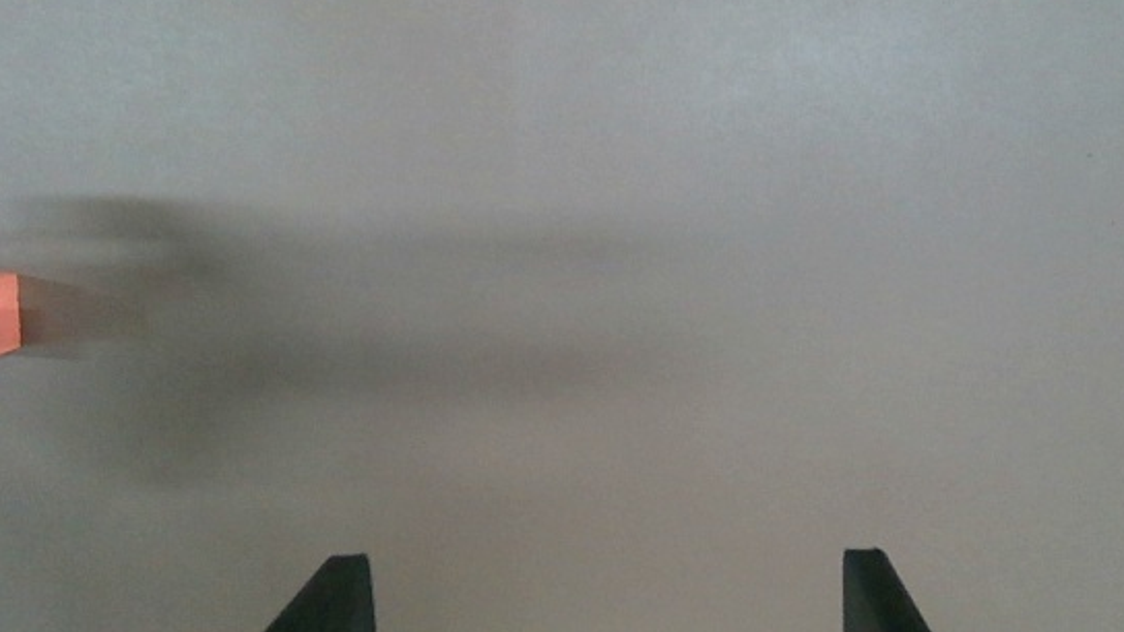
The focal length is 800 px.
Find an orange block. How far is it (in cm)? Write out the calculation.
Location: (13, 312)
Opposite edges: (10, 273), (10, 352)
Span in pixels = 352 - 273 = 79 px
Physical span: about 6.4 cm
Depth = focal length * physical span / span in pixels = 800 * 6.4 / 79 = 64.8 cm
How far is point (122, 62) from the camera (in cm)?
62.0
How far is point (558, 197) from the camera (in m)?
0.631
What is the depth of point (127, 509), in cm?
68.8
